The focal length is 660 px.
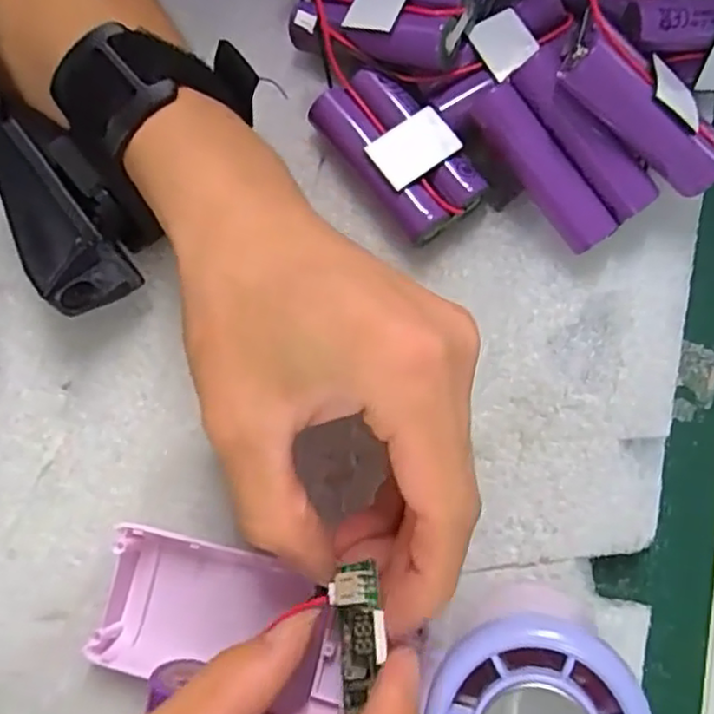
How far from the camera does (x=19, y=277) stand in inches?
10.03

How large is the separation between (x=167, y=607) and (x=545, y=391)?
147 mm

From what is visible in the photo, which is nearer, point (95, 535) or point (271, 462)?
point (271, 462)

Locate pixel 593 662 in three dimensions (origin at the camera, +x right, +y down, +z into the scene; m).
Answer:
(0.059, 0.075, 0.161)

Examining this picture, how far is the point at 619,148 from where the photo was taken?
8.56 inches

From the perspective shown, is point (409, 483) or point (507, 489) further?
point (507, 489)

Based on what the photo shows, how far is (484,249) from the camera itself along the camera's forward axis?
24.5 cm

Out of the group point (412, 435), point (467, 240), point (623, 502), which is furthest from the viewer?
point (467, 240)

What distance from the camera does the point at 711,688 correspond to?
21.7 cm

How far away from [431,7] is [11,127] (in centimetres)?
15.3

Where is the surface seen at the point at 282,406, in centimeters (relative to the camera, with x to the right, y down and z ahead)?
(-1.9, 1.2, 17.0)

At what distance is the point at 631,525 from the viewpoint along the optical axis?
0.219 m

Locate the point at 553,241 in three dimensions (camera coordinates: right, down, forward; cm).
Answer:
(7.5, -4.4, 24.1)

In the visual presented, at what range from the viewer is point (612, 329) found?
234mm

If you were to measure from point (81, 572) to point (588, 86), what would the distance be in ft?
0.777

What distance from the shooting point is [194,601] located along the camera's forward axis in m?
0.225

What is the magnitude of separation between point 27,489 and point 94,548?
0.031 meters

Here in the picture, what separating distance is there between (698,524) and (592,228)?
0.112 metres

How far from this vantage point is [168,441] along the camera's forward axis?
242 millimetres

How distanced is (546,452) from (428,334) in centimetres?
9.2

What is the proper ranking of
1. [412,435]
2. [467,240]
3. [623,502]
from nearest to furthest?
[412,435] < [623,502] < [467,240]

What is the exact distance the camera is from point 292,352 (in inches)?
6.62
